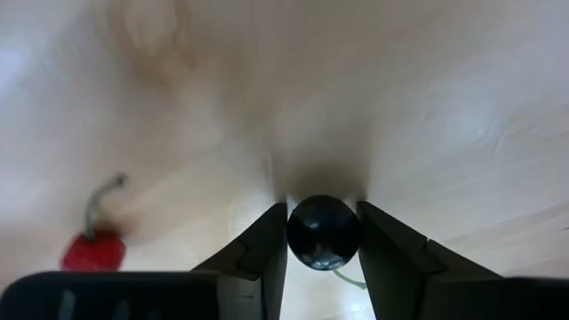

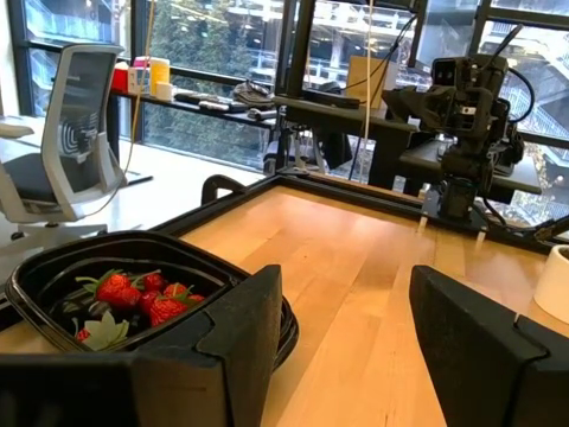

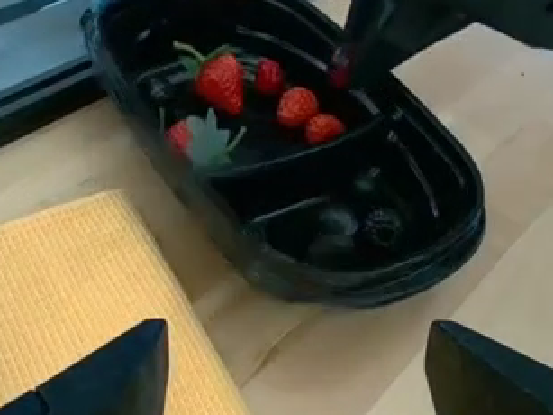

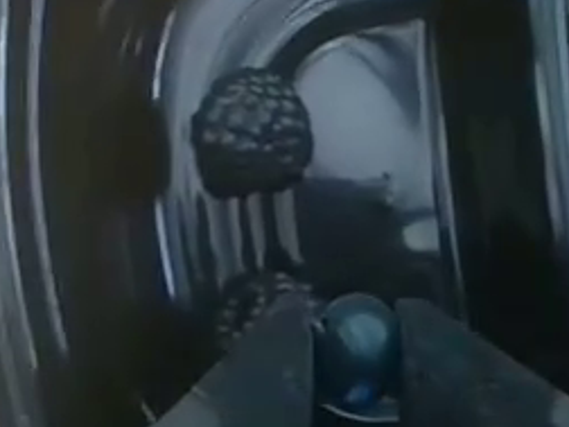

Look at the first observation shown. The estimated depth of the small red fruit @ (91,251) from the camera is 108 mm.
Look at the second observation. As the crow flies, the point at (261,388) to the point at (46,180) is 1854 mm.
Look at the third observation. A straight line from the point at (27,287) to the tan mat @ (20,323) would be 19 mm long.
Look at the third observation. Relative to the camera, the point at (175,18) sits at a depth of 361 mm.
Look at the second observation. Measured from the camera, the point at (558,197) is 2893 mm away.
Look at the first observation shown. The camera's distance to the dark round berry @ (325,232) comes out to 92 mm.
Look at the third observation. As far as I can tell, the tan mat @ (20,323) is 225 mm from the camera.
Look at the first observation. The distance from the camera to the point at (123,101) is 77 mm.
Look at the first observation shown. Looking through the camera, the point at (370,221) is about 85 mm away.
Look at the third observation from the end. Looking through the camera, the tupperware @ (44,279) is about 350 mm away.
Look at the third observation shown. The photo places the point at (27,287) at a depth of 239 mm.
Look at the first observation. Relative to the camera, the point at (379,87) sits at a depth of 77 mm.
